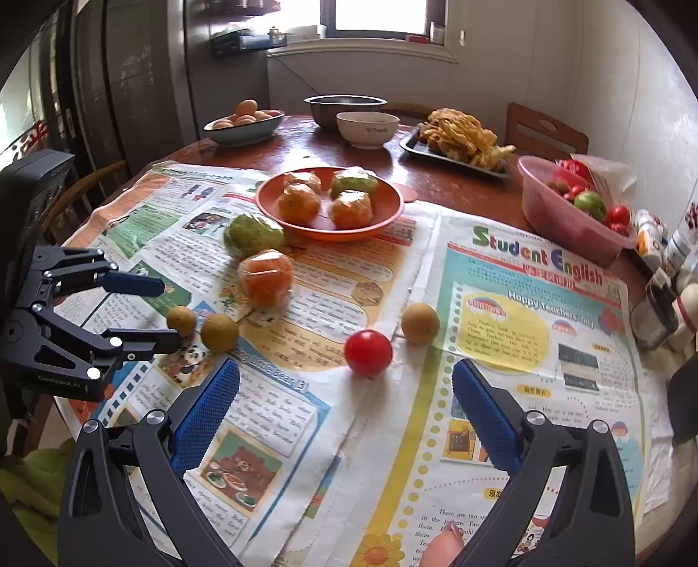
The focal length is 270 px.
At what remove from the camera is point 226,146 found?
1.535ft

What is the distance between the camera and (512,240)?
0.247 metres

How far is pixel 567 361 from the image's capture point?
0.157 metres

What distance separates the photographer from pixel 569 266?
0.221 m

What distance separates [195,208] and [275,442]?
294 millimetres

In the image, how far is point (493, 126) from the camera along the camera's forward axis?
95.1cm

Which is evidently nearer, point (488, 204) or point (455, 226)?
point (455, 226)

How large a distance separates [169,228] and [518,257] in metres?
0.395

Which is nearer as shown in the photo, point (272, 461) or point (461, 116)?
point (272, 461)

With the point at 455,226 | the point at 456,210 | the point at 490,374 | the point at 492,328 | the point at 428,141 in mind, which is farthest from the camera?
the point at 428,141

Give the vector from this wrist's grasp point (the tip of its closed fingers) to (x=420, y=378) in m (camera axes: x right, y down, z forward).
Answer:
(0.046, 0.021, 0.028)

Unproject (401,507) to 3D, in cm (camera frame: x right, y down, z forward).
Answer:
(3.0, 11.6, 10.5)

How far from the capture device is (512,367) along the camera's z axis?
0.522 ft

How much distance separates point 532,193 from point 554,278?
0.378 ft

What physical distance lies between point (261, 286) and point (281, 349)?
4.4 centimetres

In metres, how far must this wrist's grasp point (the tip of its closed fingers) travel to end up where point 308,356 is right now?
0.047

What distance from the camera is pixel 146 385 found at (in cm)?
14.1

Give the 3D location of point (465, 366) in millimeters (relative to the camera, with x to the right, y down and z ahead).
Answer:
(50, 33, 100)

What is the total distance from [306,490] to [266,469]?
0.96 inches

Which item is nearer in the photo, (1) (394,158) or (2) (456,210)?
(2) (456,210)

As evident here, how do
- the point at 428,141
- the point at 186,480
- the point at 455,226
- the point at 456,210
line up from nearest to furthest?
the point at 186,480, the point at 455,226, the point at 456,210, the point at 428,141

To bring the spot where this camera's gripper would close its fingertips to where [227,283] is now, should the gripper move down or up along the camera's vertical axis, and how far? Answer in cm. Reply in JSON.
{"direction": "up", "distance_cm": 4.0}

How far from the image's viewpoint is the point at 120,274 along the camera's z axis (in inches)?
5.99

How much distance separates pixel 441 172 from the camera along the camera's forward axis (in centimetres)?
38.1

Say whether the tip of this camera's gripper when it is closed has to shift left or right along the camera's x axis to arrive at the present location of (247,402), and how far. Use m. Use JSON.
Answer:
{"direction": "left", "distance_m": 0.061}

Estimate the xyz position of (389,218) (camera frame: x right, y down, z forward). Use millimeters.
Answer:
(42, -67, 250)

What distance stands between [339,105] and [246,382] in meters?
0.523
